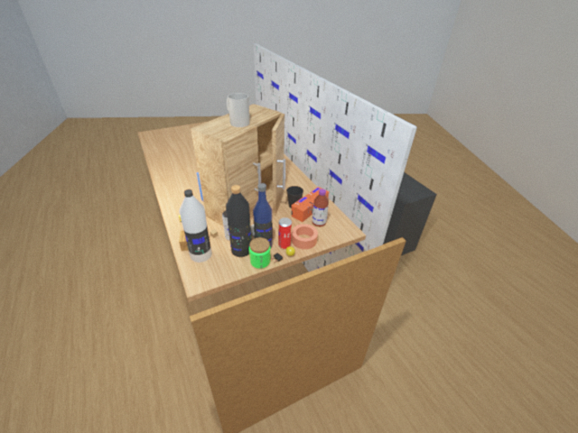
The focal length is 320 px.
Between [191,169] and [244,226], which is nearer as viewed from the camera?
[244,226]

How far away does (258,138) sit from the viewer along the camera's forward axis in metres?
1.528

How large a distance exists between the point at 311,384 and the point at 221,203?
1.042m

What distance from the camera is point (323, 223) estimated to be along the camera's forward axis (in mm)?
1448

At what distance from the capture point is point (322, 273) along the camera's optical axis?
1082mm

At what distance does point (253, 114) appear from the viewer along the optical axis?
135.6 centimetres

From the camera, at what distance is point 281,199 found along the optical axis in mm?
1598

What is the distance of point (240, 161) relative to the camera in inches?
49.53

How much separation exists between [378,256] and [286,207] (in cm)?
54.6

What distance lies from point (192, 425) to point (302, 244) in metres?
1.103

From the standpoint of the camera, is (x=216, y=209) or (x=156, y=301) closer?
(x=216, y=209)

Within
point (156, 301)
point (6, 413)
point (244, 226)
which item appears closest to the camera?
point (244, 226)

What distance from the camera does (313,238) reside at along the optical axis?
1323mm

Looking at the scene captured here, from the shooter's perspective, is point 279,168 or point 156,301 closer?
point 279,168

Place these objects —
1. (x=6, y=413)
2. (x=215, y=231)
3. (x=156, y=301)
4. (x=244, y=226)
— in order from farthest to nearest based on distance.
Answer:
1. (x=156, y=301)
2. (x=6, y=413)
3. (x=215, y=231)
4. (x=244, y=226)

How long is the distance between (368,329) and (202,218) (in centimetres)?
97.6

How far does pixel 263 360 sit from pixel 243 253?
0.423m

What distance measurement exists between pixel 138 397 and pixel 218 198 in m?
1.193

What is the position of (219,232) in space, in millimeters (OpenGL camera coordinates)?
(-310, -70, -1410)

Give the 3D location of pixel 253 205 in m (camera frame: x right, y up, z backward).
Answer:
(-0.163, 0.052, -1.453)

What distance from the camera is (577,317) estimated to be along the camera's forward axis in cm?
214.3

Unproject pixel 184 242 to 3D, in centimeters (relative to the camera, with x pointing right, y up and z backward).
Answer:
(-42.1, -10.4, -128.5)

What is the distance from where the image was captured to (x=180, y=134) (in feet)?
7.130
